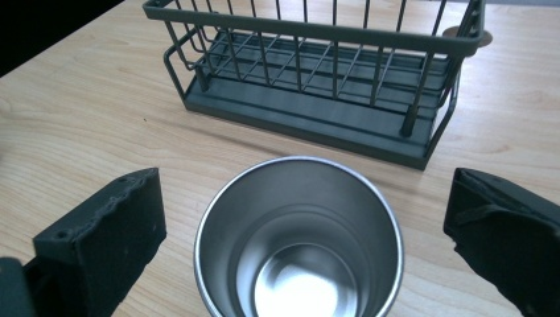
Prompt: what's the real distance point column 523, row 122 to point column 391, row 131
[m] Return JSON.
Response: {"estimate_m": 0.117}

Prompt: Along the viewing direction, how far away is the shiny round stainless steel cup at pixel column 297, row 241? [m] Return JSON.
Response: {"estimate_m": 0.170}

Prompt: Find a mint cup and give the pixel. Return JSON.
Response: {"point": null}

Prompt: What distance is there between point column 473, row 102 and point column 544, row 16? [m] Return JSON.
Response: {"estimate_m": 0.186}

